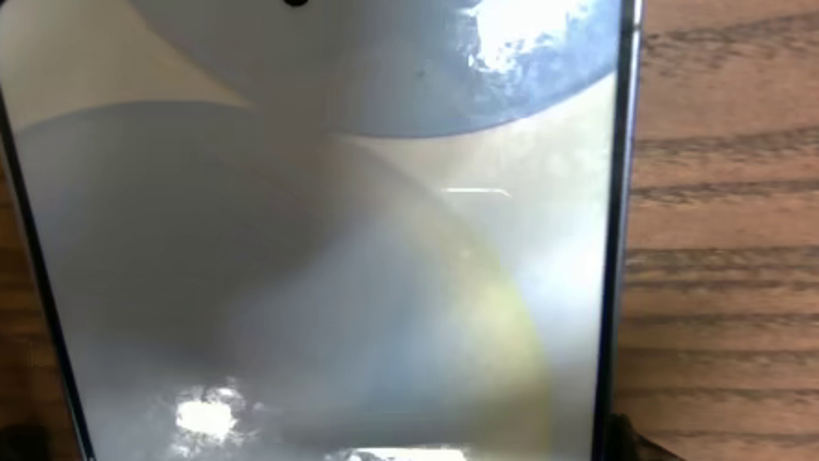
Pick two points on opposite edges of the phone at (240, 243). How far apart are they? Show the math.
Real size ≈ 7.9 cm
Edge pixels: (28, 243), (622, 243)
Size in the image = 622 - 28 = 594 px
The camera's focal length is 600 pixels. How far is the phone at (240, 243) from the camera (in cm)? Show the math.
Depth = focal length × real size / size in the image = 600 × 7.9 / 594 = 8.0 cm
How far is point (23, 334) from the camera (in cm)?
9.1
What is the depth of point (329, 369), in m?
0.083
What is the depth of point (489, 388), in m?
0.084
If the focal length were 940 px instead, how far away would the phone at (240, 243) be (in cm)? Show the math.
Depth = focal length × real size / size in the image = 940 × 7.9 / 594 = 12.5 cm
